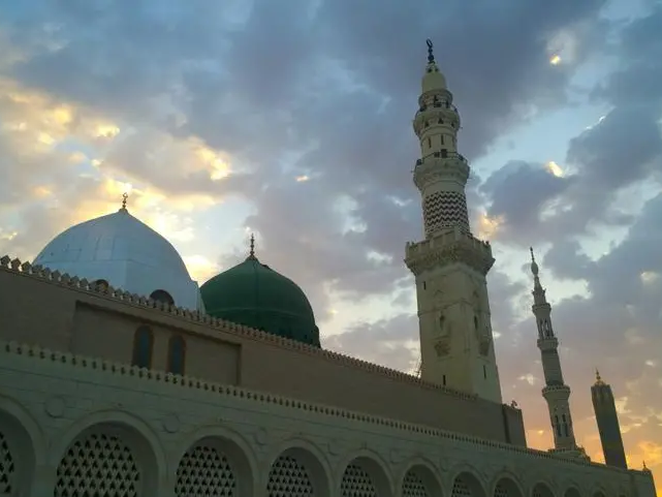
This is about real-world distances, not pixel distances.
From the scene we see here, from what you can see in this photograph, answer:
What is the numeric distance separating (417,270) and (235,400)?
16042mm

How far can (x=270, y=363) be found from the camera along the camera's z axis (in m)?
20.2

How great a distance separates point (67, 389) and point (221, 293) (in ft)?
39.8

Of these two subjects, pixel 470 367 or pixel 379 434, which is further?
pixel 470 367

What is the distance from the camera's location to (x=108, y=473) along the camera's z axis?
13.9m

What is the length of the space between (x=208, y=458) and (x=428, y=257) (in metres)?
16.7

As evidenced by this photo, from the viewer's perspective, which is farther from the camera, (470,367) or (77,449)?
(470,367)

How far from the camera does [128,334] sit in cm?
1748

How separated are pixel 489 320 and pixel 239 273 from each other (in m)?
11.4

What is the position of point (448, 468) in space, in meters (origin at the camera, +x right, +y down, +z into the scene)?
(3.80, 7.10, 21.09)

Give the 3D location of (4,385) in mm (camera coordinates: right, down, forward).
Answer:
(-5926, 2502, 12387)

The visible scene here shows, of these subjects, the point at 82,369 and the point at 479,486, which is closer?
the point at 82,369

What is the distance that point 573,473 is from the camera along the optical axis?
27178mm

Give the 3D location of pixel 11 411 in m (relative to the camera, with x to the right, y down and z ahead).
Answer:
(-5.75, 2.95, 12.29)

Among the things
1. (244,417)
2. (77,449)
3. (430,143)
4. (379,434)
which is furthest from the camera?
(430,143)

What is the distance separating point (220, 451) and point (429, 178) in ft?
63.6

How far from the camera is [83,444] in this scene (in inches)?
536

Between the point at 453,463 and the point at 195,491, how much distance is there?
956cm

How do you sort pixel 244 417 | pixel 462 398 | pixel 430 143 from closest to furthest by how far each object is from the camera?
pixel 244 417 < pixel 462 398 < pixel 430 143

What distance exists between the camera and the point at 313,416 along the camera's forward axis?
57.8ft

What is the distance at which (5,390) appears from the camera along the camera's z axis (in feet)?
40.6

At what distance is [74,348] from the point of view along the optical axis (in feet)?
53.4

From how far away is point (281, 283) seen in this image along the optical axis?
85.1 ft
